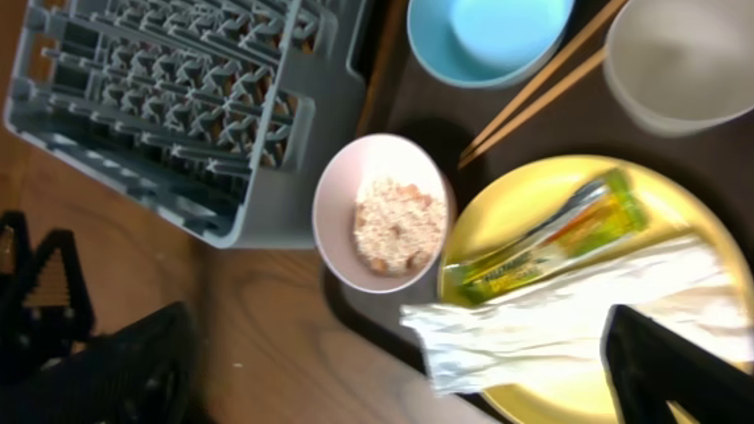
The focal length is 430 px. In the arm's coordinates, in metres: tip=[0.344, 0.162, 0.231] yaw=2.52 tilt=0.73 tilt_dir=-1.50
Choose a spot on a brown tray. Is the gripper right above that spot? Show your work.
Brown tray: at (746, 165)
Going straight down, the gripper lands at: (560, 268)
Offset right in the image ≈ 0.106 m
Offset up in the image ≈ 0.063 m
Image right, in the arm's axes = (cos(yaw), sin(yaw)) = (cos(2.52), sin(2.52)) = (-0.813, 0.582)
Image up, in the arm's axes = (-sin(yaw), cos(yaw)) = (-0.582, -0.813)
Move = offset right · image right + offset up · image up = 0.106 · (-0.813, 0.582) + 0.063 · (-0.582, -0.813) = (-0.123, 0.010) m
New position = tip + move = (0.344, 0.162) + (-0.123, 0.010) = (0.221, 0.172) m
Length of the move = √((-0.123)² + 0.010²) = 0.123 m
Lined up (within 0.02 m)? 0.123 ≥ 0.02, so no
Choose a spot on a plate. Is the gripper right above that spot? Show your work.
Plate: at (518, 201)
Going straight down, the gripper lands at: (560, 268)
Offset right in the image ≈ -0.030 m
Offset up in the image ≈ 0.046 m
Image right, in the arm's axes = (cos(yaw), sin(yaw)) = (cos(2.52), sin(2.52)) = (-0.813, 0.582)
Image up, in the arm's axes = (-sin(yaw), cos(yaw)) = (-0.582, -0.813)
Move = offset right · image right + offset up · image up = -0.030 · (-0.813, 0.582) + 0.046 · (-0.582, -0.813) = (-0.002, -0.055) m
New position = tip + move = (0.344, 0.162) + (-0.002, -0.055) = (0.342, 0.107) m
Length of the move = √((-0.002)² + (-0.055)²) = 0.055 m
Lined up (within 0.02 m)? 0.055 ≥ 0.02, so no
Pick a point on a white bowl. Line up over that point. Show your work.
White bowl: at (382, 155)
Going straight down, the gripper lands at: (560, 268)
Offset right in the image ≈ -0.133 m
Offset up in the image ≈ 0.086 m
Image right, in the arm's axes = (cos(yaw), sin(yaw)) = (cos(2.52), sin(2.52)) = (-0.813, 0.582)
Image up, in the arm's axes = (-sin(yaw), cos(yaw)) = (-0.582, -0.813)
Move = offset right · image right + offset up · image up = -0.133 · (-0.813, 0.582) + 0.086 · (-0.582, -0.813) = (0.058, -0.147) m
New position = tip + move = (0.344, 0.162) + (0.058, -0.147) = (0.402, 0.015) m
Length of the move = √(0.058² + (-0.147)²) = 0.158 m
Lined up before moving (within 0.02 m)? 0.158 ≥ 0.02, so no
